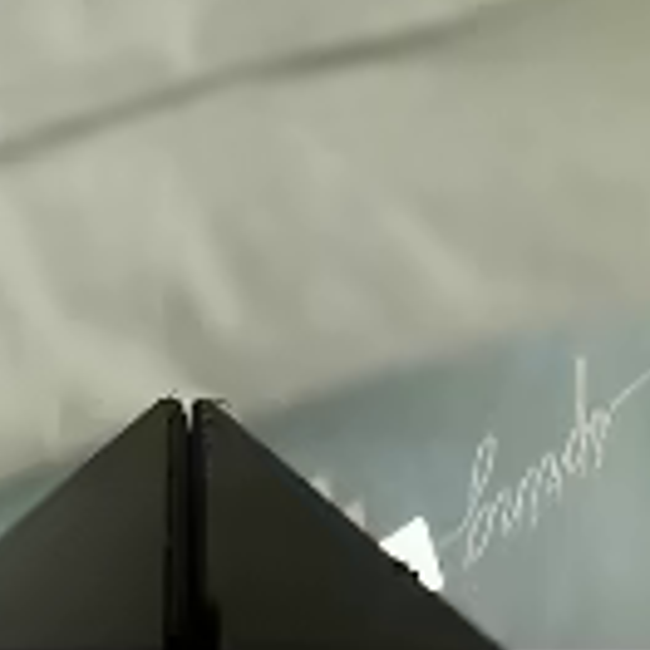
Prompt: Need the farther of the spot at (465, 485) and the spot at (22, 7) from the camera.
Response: spot at (465, 485)

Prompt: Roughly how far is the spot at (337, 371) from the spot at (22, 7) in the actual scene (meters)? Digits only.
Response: 0.153

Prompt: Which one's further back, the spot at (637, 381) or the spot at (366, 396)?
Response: spot at (637, 381)

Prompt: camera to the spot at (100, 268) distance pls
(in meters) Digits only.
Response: 0.325

